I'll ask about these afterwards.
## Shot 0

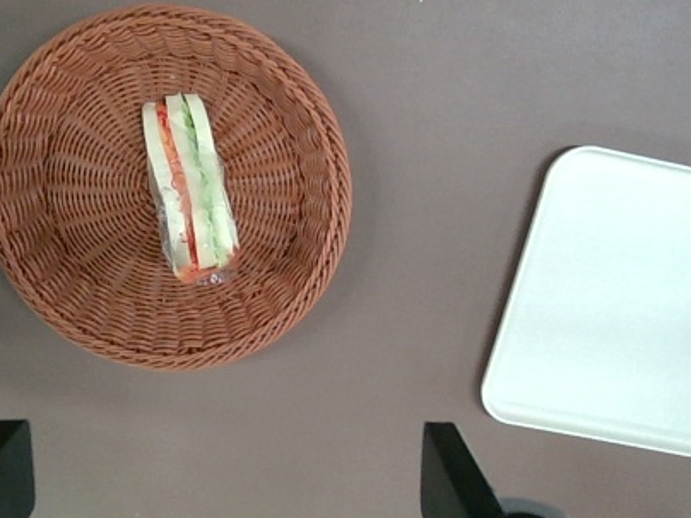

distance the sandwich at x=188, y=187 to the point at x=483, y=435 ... 37.7 cm
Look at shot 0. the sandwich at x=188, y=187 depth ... 47.1 cm
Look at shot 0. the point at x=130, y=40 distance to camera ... 49.1 cm
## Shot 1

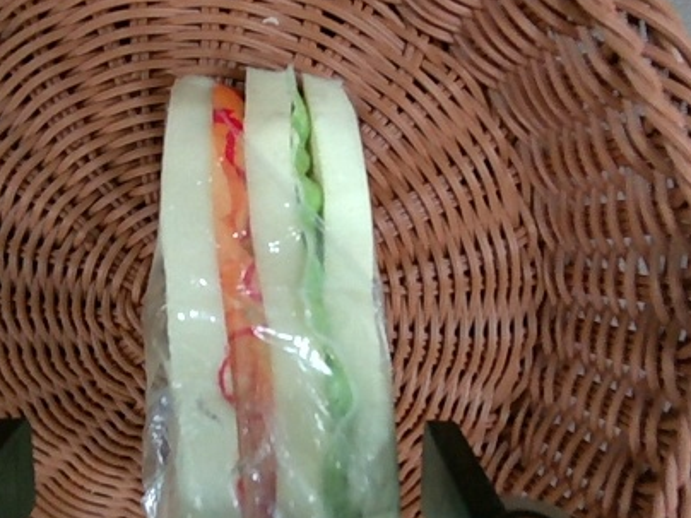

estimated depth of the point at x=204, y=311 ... 13.9 cm
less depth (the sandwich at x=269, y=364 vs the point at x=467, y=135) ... the sandwich at x=269, y=364
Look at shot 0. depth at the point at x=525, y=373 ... 63.9 cm
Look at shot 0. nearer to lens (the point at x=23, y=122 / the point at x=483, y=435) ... the point at x=23, y=122
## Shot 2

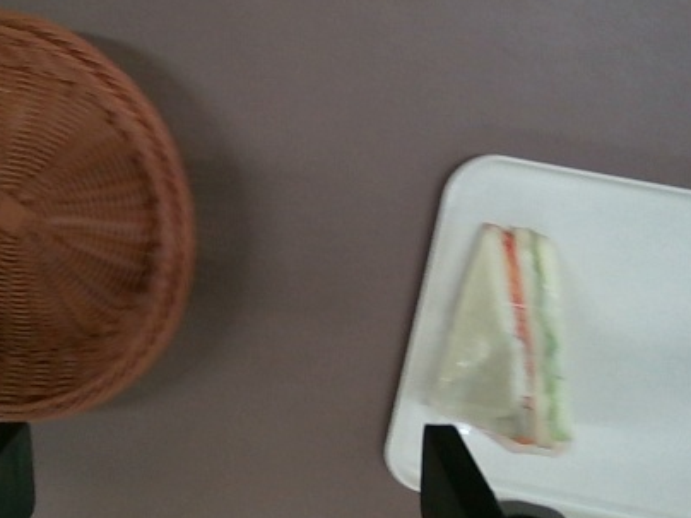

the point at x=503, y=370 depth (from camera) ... 50.7 cm
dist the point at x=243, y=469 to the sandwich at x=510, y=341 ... 23.4 cm
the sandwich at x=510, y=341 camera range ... 50.0 cm
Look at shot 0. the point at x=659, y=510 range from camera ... 69.9 cm
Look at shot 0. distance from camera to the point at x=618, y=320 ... 63.1 cm
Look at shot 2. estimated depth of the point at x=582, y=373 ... 50.8 cm
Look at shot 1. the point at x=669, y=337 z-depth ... 18.4 cm
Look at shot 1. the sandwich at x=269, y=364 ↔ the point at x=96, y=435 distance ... 12.3 cm
